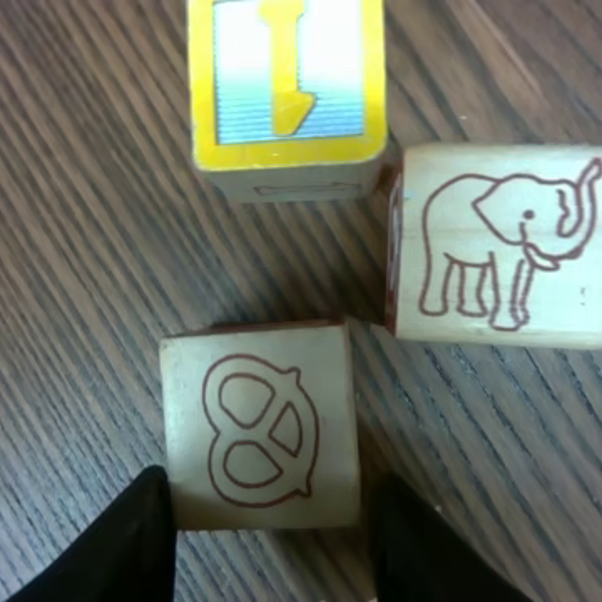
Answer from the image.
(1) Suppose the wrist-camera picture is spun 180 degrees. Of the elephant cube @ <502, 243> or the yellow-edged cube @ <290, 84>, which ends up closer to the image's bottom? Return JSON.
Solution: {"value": "the yellow-edged cube"}
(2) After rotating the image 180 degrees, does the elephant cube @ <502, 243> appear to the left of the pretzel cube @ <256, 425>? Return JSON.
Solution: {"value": "yes"}
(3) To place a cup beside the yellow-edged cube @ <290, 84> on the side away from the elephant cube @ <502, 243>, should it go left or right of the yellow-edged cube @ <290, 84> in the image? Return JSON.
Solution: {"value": "left"}
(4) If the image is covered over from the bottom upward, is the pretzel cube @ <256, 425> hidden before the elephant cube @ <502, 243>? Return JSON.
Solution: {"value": "yes"}
